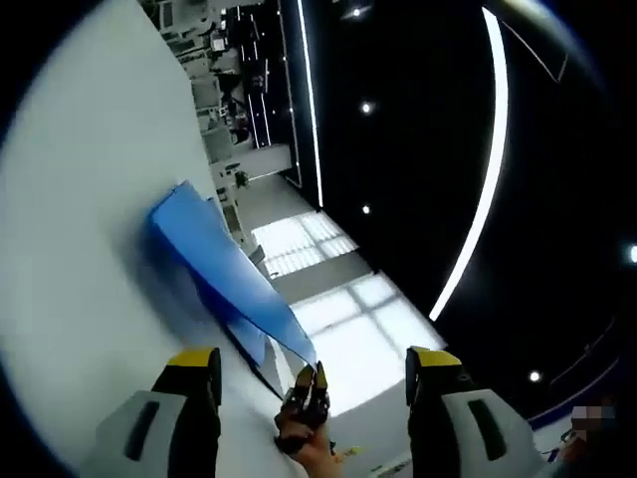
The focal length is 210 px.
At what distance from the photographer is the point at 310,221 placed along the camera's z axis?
4776mm

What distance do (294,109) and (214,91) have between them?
3.229 metres

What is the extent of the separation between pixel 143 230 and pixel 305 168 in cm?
557.8

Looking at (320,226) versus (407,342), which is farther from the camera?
(320,226)

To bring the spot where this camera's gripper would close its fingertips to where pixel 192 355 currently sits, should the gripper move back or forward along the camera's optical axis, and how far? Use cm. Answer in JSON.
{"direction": "back", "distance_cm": 3.9}

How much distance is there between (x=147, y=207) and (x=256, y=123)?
6.519m

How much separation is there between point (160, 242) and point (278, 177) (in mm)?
6883

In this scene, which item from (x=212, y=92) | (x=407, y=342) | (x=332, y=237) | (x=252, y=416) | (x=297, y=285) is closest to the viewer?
(x=252, y=416)

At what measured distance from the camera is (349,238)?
415.6 centimetres

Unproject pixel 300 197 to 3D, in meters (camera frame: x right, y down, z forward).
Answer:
(-0.446, -1.518, 5.744)

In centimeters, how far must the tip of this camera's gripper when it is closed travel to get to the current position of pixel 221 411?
14.2

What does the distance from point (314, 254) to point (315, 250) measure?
0.108m

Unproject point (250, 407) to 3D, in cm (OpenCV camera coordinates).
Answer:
(-9.5, 22.4, 23.1)

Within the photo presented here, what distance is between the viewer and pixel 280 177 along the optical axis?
21.391ft

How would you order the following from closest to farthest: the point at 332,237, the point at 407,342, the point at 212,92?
the point at 212,92 → the point at 407,342 → the point at 332,237

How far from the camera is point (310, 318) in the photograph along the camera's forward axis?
289.1cm

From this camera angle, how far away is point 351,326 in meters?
2.722

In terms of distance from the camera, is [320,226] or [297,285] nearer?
[297,285]

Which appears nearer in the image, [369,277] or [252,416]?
[252,416]

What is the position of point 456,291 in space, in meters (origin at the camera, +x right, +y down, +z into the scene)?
(1.745, 0.488, 2.159)

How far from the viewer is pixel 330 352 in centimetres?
246.2

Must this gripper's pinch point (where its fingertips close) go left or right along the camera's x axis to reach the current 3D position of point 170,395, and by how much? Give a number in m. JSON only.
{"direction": "left", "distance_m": 0.055}

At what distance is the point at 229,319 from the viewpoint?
0.327 m

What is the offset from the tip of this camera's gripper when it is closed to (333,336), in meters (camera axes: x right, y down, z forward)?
(0.241, 1.068, 2.515)

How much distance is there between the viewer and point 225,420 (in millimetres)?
142

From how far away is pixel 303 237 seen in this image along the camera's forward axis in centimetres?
433.7

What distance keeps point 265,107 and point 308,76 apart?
2411mm
